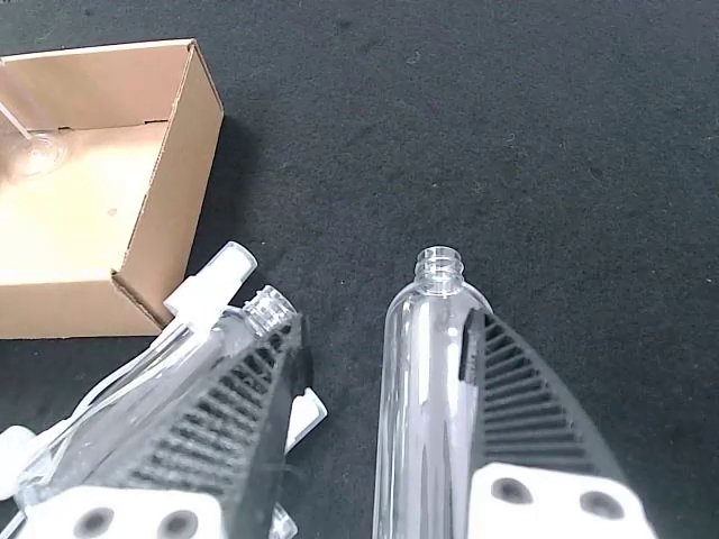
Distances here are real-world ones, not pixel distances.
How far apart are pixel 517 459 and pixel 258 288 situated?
17.1cm

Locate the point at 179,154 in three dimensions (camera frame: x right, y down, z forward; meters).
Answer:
(-0.086, -0.055, 0.254)

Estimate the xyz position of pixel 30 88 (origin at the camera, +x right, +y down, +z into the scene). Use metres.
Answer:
(-0.192, -0.105, 0.304)

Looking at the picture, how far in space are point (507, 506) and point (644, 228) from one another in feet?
0.64

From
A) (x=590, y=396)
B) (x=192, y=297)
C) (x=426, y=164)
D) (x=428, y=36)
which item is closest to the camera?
(x=590, y=396)

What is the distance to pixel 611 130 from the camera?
263 mm

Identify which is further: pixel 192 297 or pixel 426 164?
pixel 426 164

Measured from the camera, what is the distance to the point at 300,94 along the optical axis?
31.6 centimetres

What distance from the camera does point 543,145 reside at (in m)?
0.26

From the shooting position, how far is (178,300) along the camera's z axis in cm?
22.5

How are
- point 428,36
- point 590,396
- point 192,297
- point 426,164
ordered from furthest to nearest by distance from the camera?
point 428,36 > point 426,164 > point 192,297 > point 590,396

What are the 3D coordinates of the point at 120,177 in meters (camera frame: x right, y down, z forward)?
(-0.135, -0.050, 0.297)

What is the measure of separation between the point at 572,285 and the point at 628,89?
0.13 meters

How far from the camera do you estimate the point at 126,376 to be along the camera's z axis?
0.22m

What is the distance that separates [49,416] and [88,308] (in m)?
0.05

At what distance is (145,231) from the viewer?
226 millimetres

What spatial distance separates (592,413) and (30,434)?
22.5 centimetres

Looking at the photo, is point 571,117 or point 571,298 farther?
point 571,117

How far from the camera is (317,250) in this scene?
248 mm

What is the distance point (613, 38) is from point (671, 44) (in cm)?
3.1

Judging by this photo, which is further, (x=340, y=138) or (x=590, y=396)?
(x=340, y=138)

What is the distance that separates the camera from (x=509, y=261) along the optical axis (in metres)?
0.23

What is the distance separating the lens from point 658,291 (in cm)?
21.1
